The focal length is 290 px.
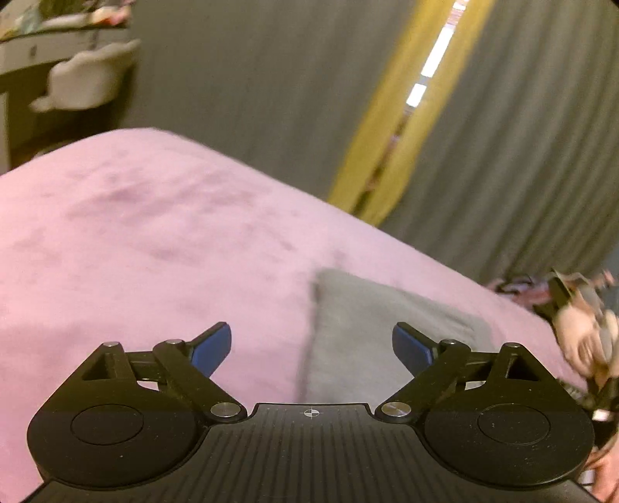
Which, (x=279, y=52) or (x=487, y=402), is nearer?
(x=487, y=402)

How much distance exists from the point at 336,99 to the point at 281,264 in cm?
97.7

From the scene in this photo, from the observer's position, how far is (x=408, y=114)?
109.5cm

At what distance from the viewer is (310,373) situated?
30.8 cm

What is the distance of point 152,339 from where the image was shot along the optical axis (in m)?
0.26

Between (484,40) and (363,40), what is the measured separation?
548mm

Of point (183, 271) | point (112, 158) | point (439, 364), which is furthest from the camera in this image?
point (112, 158)

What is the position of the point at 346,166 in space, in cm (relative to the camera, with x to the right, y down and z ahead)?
(15.5, -41.6, 126.1)

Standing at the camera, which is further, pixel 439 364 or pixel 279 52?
pixel 279 52

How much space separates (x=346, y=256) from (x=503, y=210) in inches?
45.59

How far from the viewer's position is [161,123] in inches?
48.98

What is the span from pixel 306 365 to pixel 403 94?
1.16m

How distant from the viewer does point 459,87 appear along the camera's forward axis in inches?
38.02

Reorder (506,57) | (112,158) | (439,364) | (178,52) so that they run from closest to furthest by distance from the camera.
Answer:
1. (439,364)
2. (112,158)
3. (506,57)
4. (178,52)

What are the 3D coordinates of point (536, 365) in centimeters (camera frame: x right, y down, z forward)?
(7.5, 3.6, 6.9)

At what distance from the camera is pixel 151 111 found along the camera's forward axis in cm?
120.8

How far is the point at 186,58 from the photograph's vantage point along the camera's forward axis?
3.442 ft

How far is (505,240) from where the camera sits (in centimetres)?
128.0

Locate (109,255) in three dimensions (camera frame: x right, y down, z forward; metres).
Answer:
(-0.261, -0.003, 0.304)

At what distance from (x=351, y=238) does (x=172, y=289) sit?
365 millimetres

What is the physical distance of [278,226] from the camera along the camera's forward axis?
502mm

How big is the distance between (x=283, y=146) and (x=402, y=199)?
24.17 inches

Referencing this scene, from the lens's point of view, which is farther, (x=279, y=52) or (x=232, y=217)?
(x=279, y=52)
